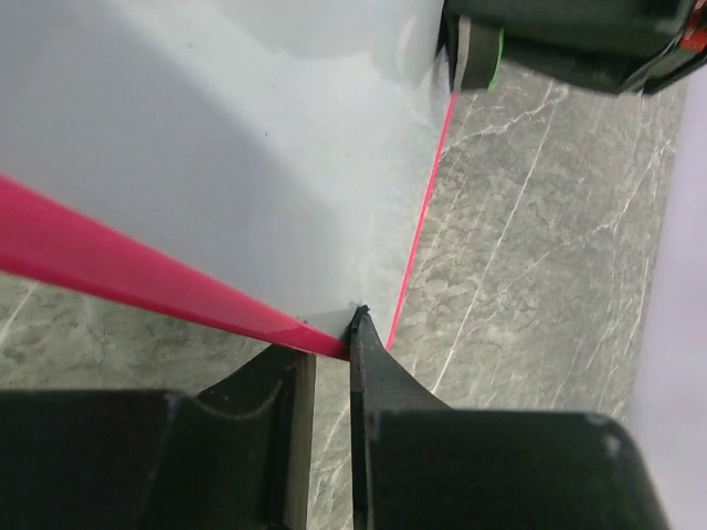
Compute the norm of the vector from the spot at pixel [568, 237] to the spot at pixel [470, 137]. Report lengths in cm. 20.5 cm
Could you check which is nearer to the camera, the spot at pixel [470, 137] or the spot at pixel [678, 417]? the spot at pixel [470, 137]
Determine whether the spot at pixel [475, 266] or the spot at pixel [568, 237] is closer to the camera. the spot at pixel [475, 266]
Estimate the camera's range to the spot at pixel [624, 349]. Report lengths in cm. 63.1 cm
